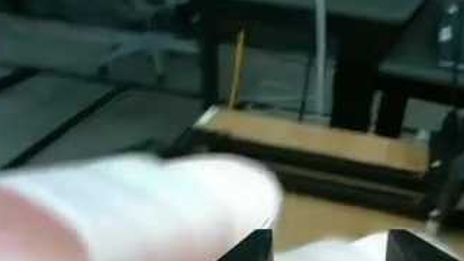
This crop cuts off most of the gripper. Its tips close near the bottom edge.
Ignoring left-right and up-down, how far ahead of the fingers along the gripper's pointing direction is the pale pink wide-strap slide at x=103, y=231, in millimeters? Return JSON. -> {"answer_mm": 63}
does the gripper need to shift right to line up with the pale pink wide-strap slide at x=103, y=231
Return JSON. -> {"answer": false}
